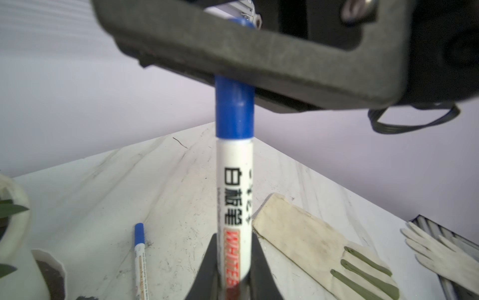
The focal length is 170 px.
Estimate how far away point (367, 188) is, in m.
0.548
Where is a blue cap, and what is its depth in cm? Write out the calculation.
Pixel: (138, 227)
Endpoints: (138, 223), (139, 243)
Size in pixels = sqrt((139 - 138)**2 + (243 - 223)**2) = 20 px
Real size ~ 3.0 cm
Distance from the camera = focal length * real size / size in pixels = 170 * 3.0 / 20 = 25.5 cm
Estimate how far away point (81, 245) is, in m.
0.242
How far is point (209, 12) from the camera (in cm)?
3.9
